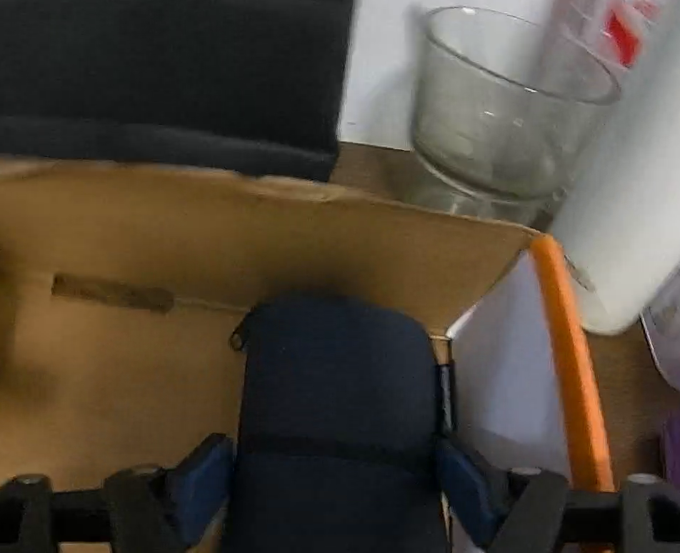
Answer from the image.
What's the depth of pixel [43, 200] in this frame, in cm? Roughly 17.6 centimetres.
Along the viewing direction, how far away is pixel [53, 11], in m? It's about 0.159 metres away.
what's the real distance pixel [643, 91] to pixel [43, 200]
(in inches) 9.1 inches
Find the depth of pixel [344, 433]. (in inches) The camera is 6.1 inches from pixel [344, 433].
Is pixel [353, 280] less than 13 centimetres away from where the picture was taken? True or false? False
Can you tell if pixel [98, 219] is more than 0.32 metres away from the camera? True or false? False
